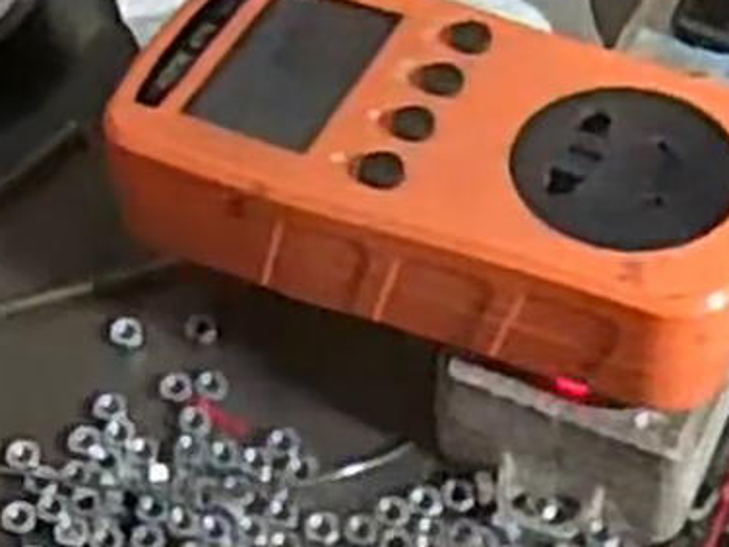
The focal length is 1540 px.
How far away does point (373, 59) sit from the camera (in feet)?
1.003

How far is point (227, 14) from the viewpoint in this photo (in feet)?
1.041

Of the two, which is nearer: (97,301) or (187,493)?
(187,493)

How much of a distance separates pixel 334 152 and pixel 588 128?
1.90 inches

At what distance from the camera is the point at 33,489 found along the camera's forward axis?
12.49 inches

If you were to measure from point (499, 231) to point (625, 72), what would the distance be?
5.0 centimetres

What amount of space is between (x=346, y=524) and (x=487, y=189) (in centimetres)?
7.7

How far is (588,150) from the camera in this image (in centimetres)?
29.0

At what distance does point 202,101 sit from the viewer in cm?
30.1

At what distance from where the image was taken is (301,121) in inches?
11.68

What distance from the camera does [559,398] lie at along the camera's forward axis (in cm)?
29.4

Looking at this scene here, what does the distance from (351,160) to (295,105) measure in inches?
0.79

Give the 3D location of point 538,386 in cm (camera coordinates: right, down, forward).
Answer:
(3.3, 2.1, 29.5)

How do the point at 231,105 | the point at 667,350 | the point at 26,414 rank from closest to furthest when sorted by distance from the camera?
the point at 667,350
the point at 231,105
the point at 26,414

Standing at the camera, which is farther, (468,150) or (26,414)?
(26,414)

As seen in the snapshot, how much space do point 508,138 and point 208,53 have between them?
65mm

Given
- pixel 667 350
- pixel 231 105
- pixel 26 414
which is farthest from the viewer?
pixel 26 414

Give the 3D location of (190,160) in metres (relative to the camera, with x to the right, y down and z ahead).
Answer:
(-0.033, -0.022, 0.291)

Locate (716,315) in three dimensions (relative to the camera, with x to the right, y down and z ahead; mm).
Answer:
(61, 7, 271)

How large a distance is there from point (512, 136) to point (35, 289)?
0.122 m

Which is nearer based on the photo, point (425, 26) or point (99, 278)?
point (425, 26)

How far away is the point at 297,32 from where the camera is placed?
314 mm

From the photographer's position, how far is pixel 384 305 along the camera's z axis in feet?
0.966
